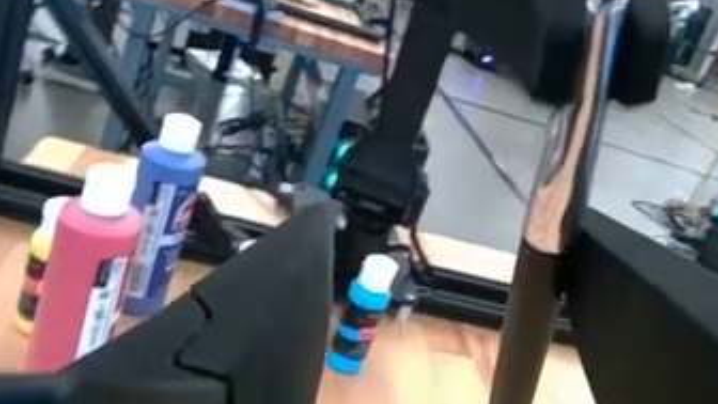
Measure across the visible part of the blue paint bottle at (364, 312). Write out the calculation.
Actual size ≈ 10.2 cm
Opposite edges: (345, 372), (382, 256)
Apparent size = sqrt((382 - 345)^2 + (372 - 256)^2) = 122 px
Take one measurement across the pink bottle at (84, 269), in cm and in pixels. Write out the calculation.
Actual size ≈ 4.5 cm
Opposite edges: (49, 258), (122, 281)
Apparent size = sqrt((122 - 49)^2 + (281 - 258)^2) = 77 px
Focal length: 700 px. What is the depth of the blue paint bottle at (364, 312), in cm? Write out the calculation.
Depth = focal length * actual size / apparent size = 700 * 10.2 / 122 = 58.5 cm
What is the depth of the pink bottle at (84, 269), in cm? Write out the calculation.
Depth = focal length * actual size / apparent size = 700 * 4.5 / 77 = 40.9 cm
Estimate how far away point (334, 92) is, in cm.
198.9
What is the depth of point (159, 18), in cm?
183.1
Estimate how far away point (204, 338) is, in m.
0.064
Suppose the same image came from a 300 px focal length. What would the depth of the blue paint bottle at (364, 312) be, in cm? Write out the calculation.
Depth = focal length * actual size / apparent size = 300 * 10.2 / 122 = 25.1 cm
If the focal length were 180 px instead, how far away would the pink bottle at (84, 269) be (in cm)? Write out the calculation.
Depth = focal length * actual size / apparent size = 180 * 4.5 / 77 = 10.5 cm
